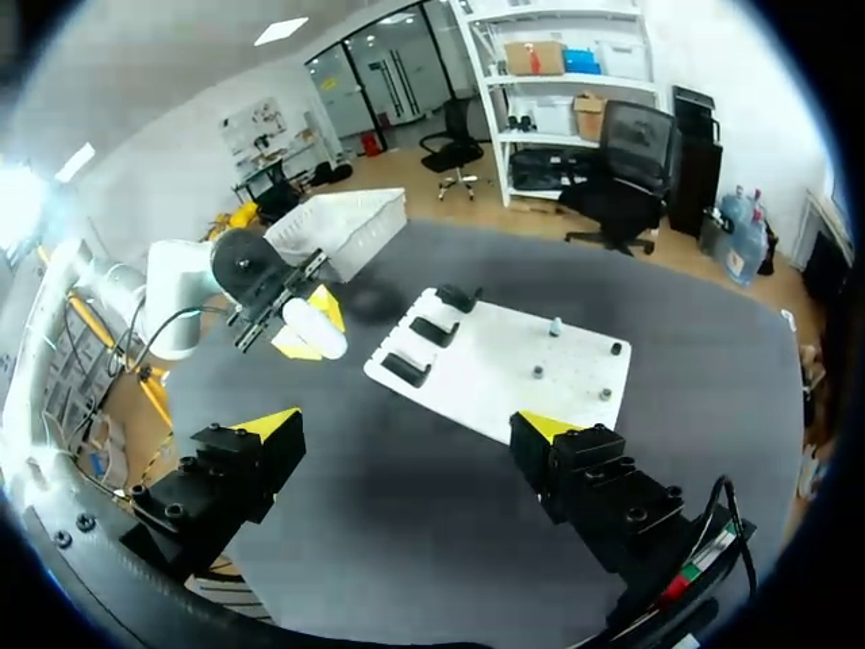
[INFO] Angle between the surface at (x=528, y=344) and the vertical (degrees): 90
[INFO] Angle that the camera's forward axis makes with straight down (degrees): 44
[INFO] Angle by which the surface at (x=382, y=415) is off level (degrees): 0
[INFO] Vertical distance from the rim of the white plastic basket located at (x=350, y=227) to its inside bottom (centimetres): 7.8
